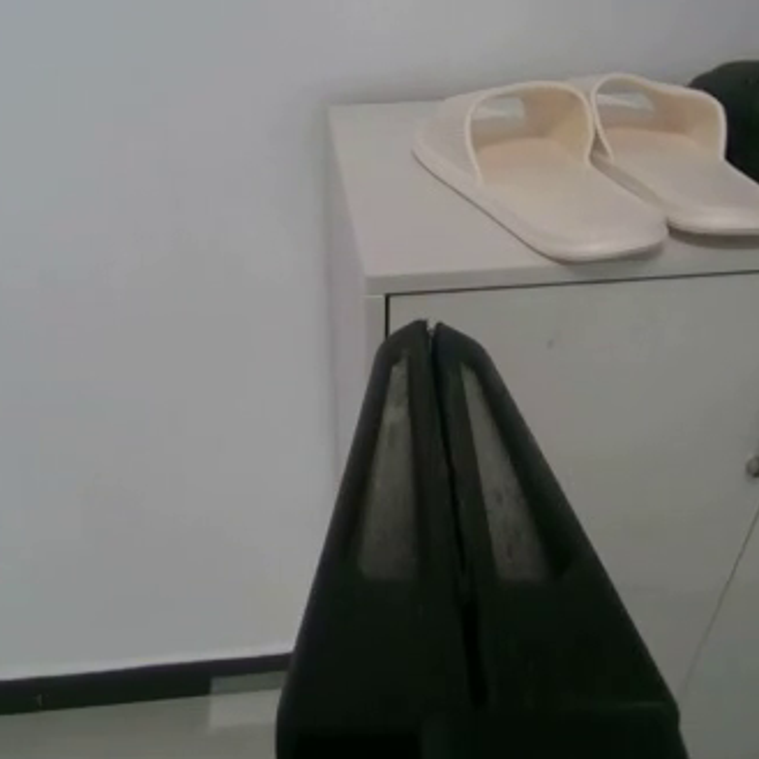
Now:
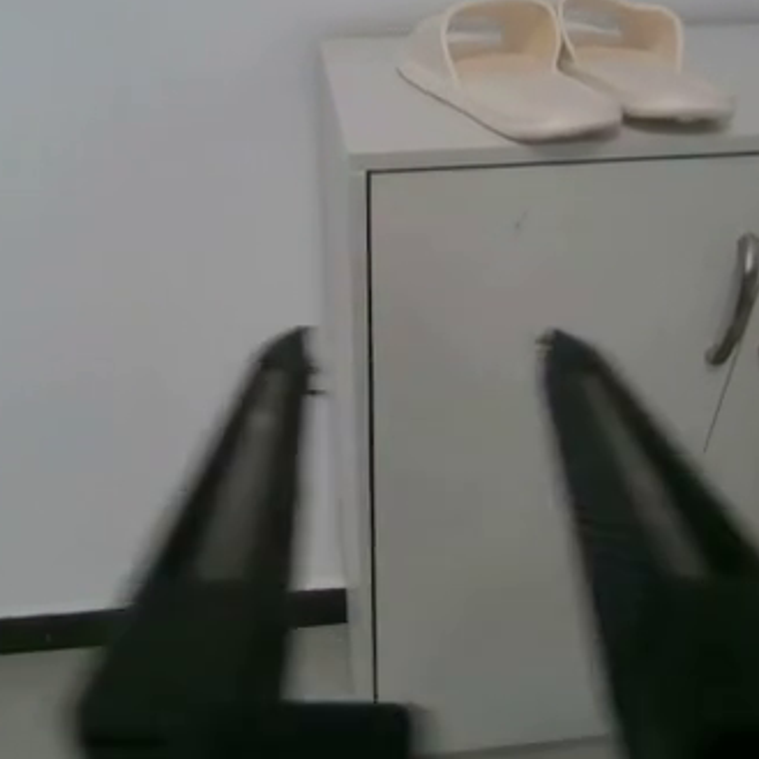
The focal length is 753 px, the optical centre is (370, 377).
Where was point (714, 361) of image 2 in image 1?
[757, 472]
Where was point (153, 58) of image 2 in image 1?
[150, 123]
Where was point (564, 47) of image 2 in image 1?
[597, 139]
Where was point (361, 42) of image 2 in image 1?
[372, 108]
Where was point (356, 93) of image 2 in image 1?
[370, 187]
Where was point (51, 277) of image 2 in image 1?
[41, 346]
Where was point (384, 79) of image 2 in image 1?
[400, 166]
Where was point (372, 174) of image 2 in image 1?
[391, 297]
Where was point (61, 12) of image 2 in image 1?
[51, 76]
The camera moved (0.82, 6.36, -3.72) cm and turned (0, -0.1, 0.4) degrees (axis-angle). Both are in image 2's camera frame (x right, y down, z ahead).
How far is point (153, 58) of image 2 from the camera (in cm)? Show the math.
Same point in image 1: (150, 123)
Lens distortion: small
Corrected for the turn = (150, 123) rotated by (0, 0.1, -0.4) degrees = (150, 125)
Parallax in y = 125 - 58 = 67 px
Pixels from centre = 125 - 377 = -252 px
Depth = (focal length * move down - pixels from centre * move ahead) / parallax = (753 * 6.36 - (-252) * (-3.72)) / 67 = (4789.08 - 937.44) / 67 = 3851.64 / 67 = 57.5 cm
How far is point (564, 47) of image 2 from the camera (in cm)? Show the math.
Same point in image 1: (597, 139)
Lens distortion: small
Corrected for the turn = (597, 139) rotated by (0, 0.1, -0.4) degrees = (597, 137)
Parallax in y = 137 - 47 = 90 px
Pixels from centre = 137 - 377 = -240 px
Depth = (focal length * move down - pixels from centre * move ahead) / parallax = (753 * 6.36 - (-240) * (-3.72)) / 90 = (4789.08 - 892.8) / 90 = 3896.28 / 90 = 43.3 cm
